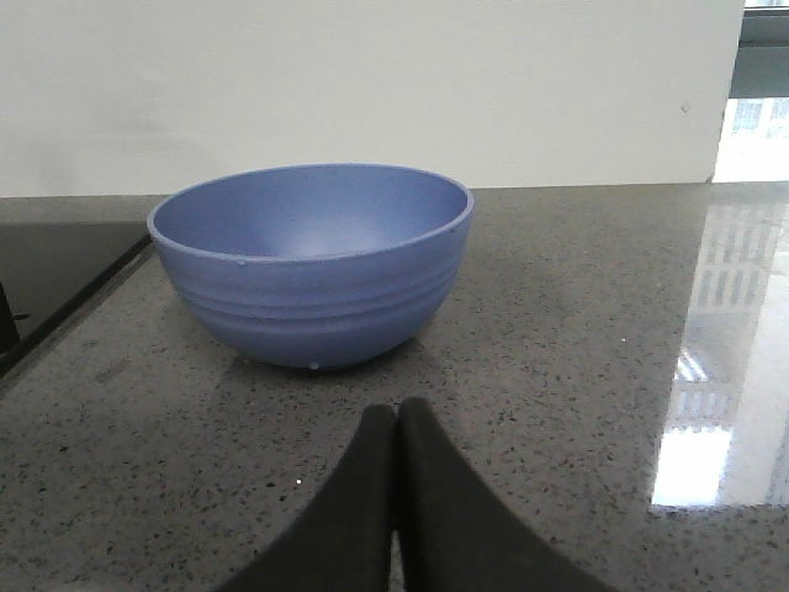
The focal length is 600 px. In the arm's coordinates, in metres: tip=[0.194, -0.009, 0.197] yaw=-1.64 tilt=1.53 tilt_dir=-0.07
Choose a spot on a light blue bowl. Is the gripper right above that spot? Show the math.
Light blue bowl: pixel (313, 265)
Where the gripper would land: below the image
Offset right in the image ~ -0.031 m
Offset up in the image ~ 0.108 m
Image right, in the arm's axes = (cos(yaw), sin(yaw)) = (cos(-1.64), sin(-1.64)) = (-0.069, -0.998)
Image up, in the arm's axes = (-sin(yaw), cos(yaw)) = (0.998, -0.069)
Move = offset right * image right + offset up * image up = -0.031 * (-0.069, -0.998) + 0.108 * (0.998, -0.069) = (0.110, 0.023) m
Target = tip + move = (0.194, -0.009) + (0.110, 0.023) = (0.304, 0.014) m
Length of the move = sqrt(0.110**2 + 0.023**2) = 0.112 m
Lined up (within 0.02 m)? 0.112 >= 0.02, so no
